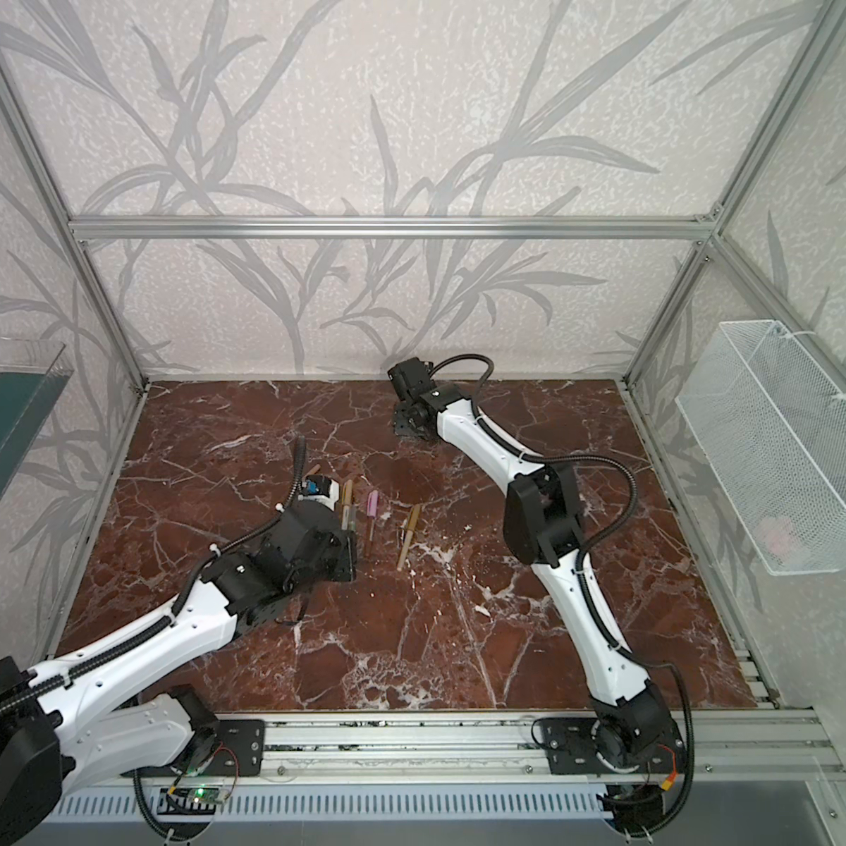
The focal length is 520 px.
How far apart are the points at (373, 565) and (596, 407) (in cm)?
64.6
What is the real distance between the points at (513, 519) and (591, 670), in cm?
22.6
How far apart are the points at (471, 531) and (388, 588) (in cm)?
19.6
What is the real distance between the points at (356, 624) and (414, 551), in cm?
16.9
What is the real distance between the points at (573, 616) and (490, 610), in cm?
23.2
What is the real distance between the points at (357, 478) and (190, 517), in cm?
33.4
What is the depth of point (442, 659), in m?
0.836
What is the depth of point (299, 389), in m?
1.220
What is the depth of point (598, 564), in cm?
94.6
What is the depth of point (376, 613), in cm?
88.6
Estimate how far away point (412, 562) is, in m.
0.945
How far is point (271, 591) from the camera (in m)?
0.571
